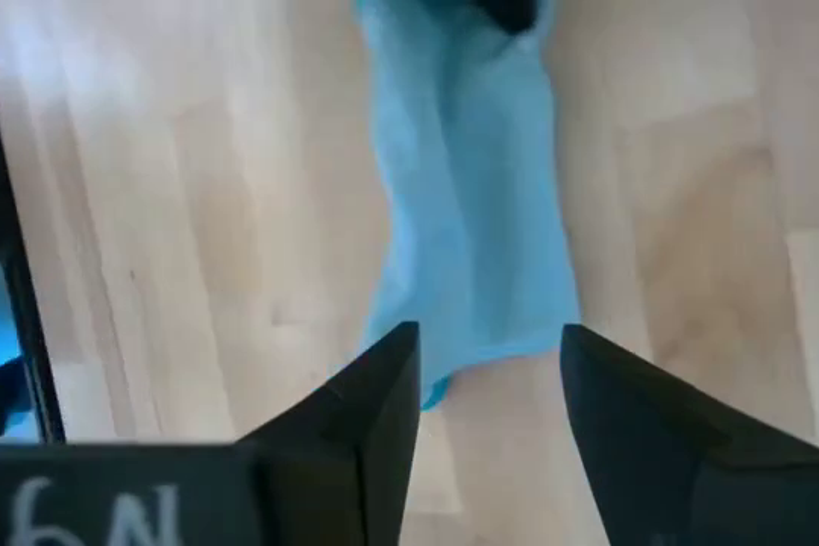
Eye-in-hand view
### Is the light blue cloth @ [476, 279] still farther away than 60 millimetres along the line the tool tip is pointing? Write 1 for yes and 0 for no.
1

